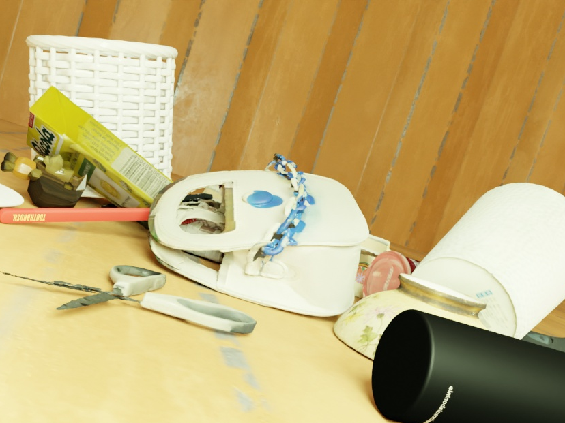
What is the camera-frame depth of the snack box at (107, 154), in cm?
69.5
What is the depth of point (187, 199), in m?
0.783
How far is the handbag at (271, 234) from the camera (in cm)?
59.2
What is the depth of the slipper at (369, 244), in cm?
76.8
